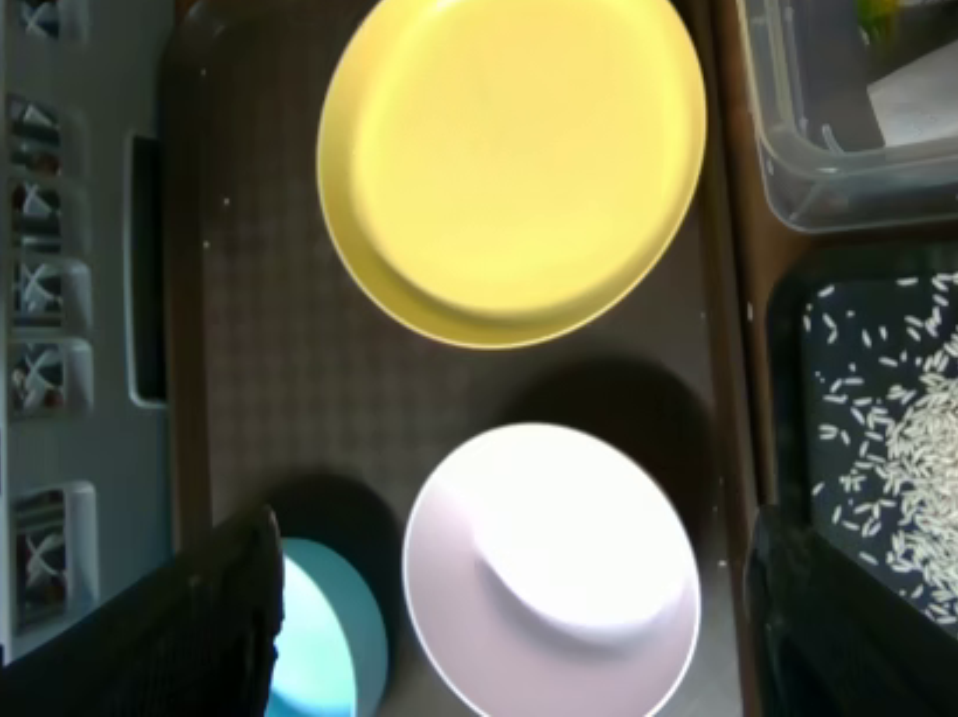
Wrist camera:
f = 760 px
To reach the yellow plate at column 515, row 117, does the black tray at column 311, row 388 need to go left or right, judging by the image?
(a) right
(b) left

(a) right

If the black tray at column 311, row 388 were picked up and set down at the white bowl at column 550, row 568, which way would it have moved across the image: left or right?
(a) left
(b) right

(b) right

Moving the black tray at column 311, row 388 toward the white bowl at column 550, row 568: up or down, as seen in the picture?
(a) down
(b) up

(a) down

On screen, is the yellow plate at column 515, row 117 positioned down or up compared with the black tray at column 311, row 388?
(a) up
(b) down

(a) up

